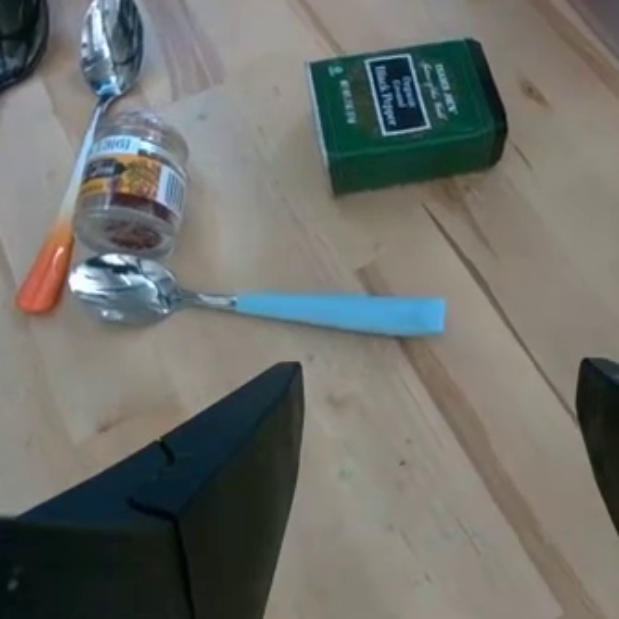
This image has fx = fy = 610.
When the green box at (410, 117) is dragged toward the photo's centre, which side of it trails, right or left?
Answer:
Right.
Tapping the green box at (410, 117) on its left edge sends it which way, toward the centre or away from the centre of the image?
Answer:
Away from the centre.
